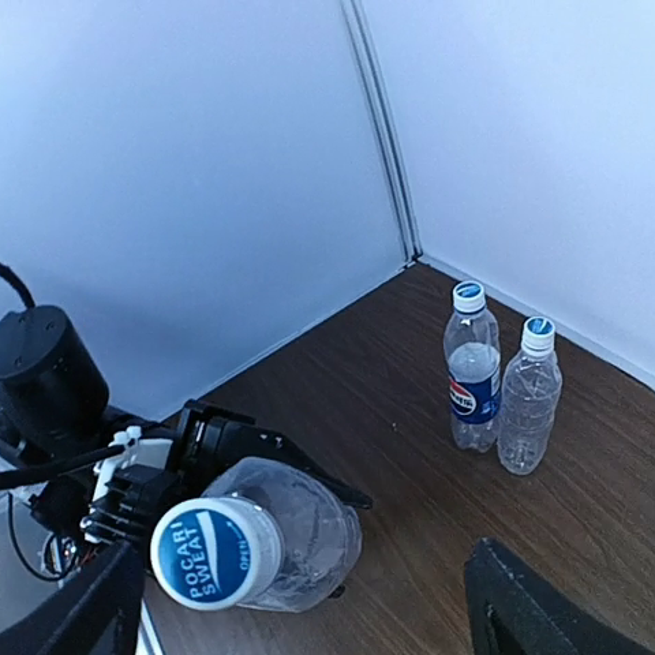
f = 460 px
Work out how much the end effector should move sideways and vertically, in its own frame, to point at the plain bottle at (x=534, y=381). Shift 22.1 centimetres to the right and 12.1 centimetres down.
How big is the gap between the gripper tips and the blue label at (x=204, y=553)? Something like 2.5 centimetres.
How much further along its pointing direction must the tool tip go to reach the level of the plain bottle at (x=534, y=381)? 28.1 centimetres from the fingertips.
